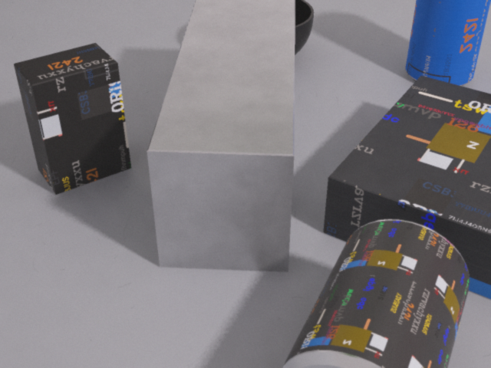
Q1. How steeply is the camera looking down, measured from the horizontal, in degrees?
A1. 37

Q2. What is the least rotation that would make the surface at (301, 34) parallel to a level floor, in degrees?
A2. 83

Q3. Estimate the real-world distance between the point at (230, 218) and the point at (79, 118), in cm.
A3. 15

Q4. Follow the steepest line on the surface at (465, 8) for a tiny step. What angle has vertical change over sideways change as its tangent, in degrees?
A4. 90

